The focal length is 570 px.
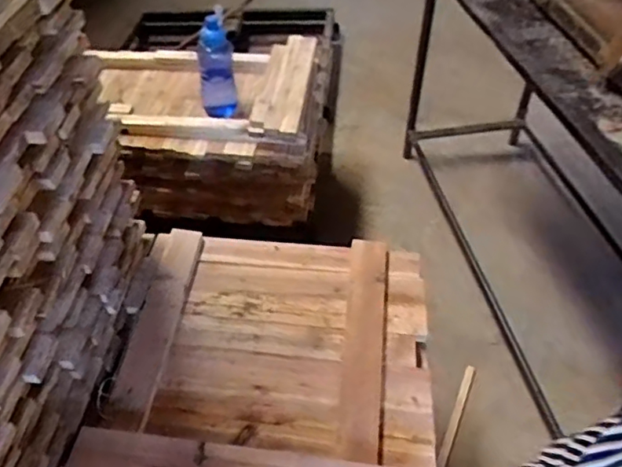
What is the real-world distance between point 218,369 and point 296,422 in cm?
15.4

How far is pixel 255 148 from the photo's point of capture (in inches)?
59.58

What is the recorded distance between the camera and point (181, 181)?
5.198 feet

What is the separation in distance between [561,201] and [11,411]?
192.3 cm

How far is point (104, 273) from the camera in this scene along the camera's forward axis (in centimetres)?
89.7

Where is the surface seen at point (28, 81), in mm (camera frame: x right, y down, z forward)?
(-351, -190, 680)

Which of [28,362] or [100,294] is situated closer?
[28,362]

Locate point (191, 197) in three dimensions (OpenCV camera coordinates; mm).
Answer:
(-352, -105, 1648)

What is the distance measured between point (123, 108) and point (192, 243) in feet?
2.203

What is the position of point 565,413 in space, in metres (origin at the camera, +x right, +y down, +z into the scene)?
(0.637, 0.454, 1.500)

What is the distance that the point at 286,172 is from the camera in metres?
1.542

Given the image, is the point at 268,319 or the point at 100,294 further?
the point at 268,319

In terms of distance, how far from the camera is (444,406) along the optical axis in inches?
62.36

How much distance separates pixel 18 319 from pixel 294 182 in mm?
989

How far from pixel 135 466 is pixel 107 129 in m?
0.510

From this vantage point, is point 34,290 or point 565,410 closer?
point 34,290

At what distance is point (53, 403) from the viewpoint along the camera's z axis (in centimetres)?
78.1

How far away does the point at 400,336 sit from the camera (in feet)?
3.147

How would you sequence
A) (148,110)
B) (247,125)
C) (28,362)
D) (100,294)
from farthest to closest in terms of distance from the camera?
(148,110)
(247,125)
(100,294)
(28,362)

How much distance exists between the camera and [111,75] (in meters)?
1.708

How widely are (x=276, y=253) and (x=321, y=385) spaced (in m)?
0.285

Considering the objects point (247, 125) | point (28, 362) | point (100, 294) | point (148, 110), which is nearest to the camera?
point (28, 362)

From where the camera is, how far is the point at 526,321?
163.1 centimetres
